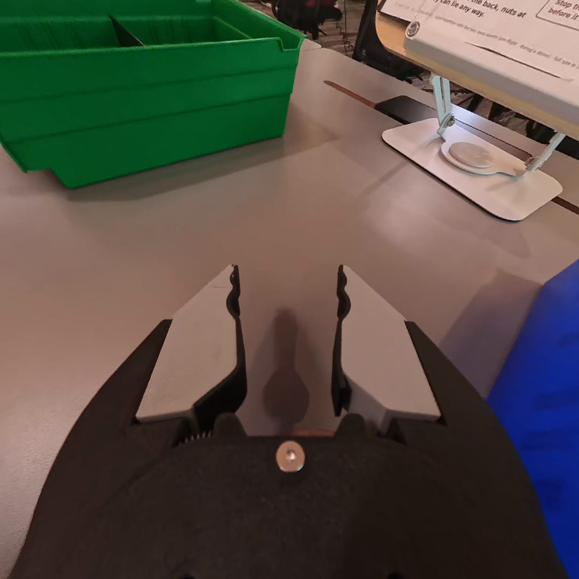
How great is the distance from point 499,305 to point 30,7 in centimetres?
57.1

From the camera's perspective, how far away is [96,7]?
28.9cm

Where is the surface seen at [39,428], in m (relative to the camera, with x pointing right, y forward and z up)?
(-0.142, 0.137, -0.079)

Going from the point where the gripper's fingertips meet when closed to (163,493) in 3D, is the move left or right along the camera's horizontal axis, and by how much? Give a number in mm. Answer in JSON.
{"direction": "left", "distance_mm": 23}

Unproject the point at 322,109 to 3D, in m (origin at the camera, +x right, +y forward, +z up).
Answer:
(0.055, 0.408, 0.303)

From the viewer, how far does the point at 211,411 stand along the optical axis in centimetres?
6.5

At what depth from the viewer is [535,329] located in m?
0.183

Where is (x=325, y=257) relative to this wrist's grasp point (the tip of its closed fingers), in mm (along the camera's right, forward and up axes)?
(35, 77, 16)

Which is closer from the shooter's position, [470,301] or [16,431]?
[16,431]

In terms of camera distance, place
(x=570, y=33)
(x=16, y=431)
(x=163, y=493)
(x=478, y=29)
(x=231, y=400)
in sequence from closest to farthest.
(x=163, y=493)
(x=231, y=400)
(x=16, y=431)
(x=570, y=33)
(x=478, y=29)

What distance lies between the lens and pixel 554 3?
19.7cm

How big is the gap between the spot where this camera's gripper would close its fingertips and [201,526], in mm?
125

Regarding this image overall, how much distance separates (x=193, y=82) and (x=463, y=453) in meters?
0.318

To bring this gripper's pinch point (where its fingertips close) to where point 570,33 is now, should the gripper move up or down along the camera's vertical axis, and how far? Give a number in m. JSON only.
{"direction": "up", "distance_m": 0.190}

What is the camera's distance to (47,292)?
0.597ft

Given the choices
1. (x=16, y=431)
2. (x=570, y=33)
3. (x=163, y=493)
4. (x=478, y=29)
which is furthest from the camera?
(x=478, y=29)

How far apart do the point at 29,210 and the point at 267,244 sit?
0.719 ft

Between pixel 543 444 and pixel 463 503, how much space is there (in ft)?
0.327

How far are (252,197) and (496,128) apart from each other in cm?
48.7

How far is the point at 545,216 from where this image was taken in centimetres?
30.7

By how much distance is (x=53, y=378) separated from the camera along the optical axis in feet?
0.497

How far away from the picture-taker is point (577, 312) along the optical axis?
150 millimetres

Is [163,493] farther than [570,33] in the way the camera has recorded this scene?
No

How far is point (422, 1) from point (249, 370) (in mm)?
394

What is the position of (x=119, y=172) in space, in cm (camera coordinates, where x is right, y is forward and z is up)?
(-17.8, 25.4, 12.3)

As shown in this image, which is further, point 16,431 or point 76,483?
point 16,431

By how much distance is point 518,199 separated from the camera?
1.027 ft
